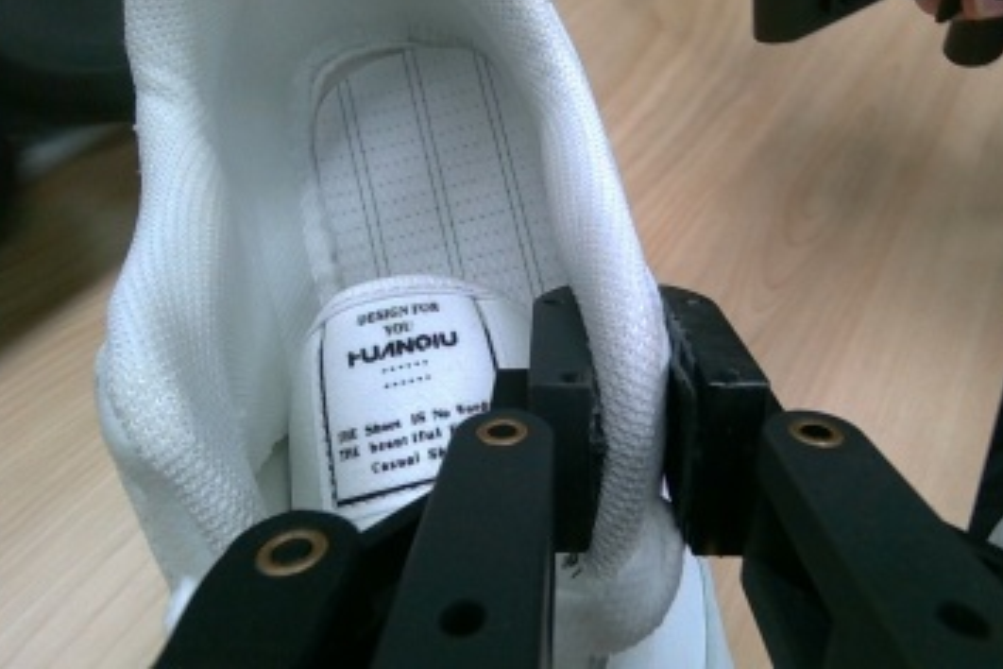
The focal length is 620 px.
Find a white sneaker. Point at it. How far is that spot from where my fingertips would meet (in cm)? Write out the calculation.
Where the fingertips would meet: pixel (610, 369), depth ≈ 11.4 cm
White sneaker: pixel (381, 182), depth ≈ 15.5 cm
Ahead = object depth − fingertip depth = 15.5 − 11.4 = 4.1 cm
Right of the fingertips ≈ -5.4 cm
Down from the fingertips ≈ -4.4 cm
Distance = √(ahead² + right² + down²) = √(4.1² + (-5.4)² + (-4.4)²) = 8.1 cm
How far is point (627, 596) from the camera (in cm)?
8.7
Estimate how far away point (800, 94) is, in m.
0.334
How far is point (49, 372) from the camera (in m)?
0.184
